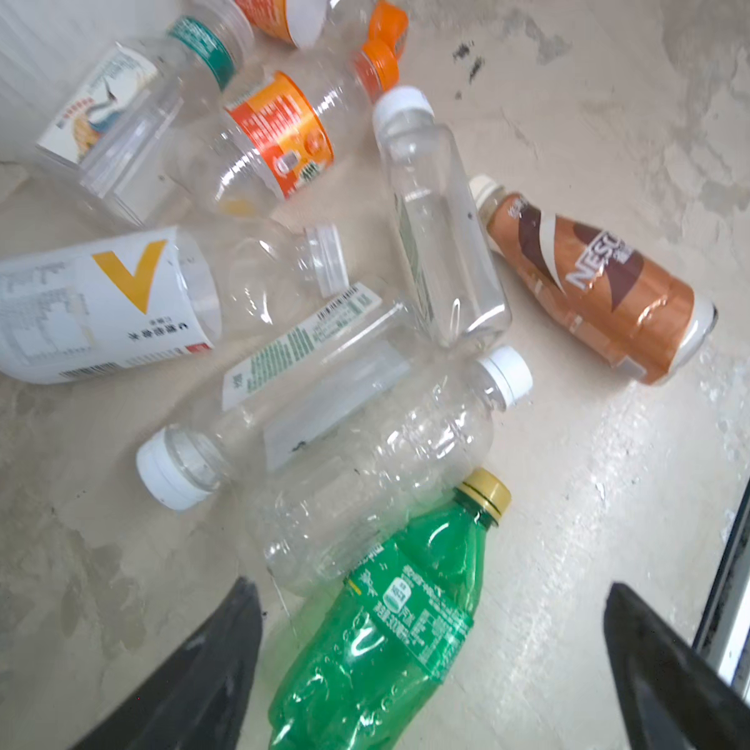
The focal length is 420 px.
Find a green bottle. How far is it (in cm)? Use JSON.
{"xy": [369, 670], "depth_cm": 20.4}
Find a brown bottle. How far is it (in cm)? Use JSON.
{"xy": [607, 292], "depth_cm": 23.2}
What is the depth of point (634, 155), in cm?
31.7
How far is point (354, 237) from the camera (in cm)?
29.4
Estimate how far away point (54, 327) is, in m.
0.207
